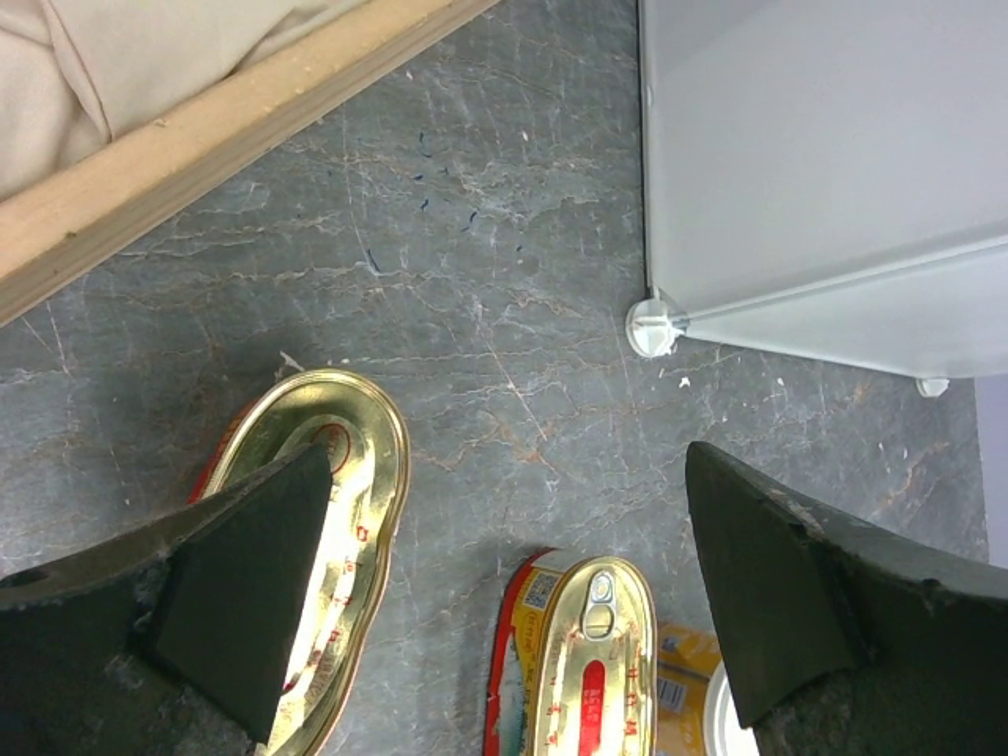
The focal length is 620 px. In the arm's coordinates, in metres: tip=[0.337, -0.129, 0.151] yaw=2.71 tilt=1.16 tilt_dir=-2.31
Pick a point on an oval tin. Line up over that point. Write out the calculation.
Oval tin: at (572, 673)
Spot straight below the gripper: (352, 469)
Gap right in the picture ≈ 0.108 m
Gap up in the picture ≈ -0.090 m
Picture right, in the arm's axes = (cos(yaw), sin(yaw)) = (cos(2.71), sin(2.71)) = (-0.908, 0.418)
Picture up, in the arm's axes = (-sin(yaw), cos(yaw)) = (-0.418, -0.908)
Move = gap right × picture right + gap up × picture up = 0.108 × (-0.908, 0.418) + (-0.090) × (-0.418, -0.908) = (-0.060, 0.127) m
Goal = tip + move = (0.337, -0.129) + (-0.060, 0.127) = (0.277, -0.002) m
Length of the move = √((-0.060)² + 0.127²) = 0.140 m
Lined up to begin with (within 0.02 m)? 0.140 ≥ 0.02, so no
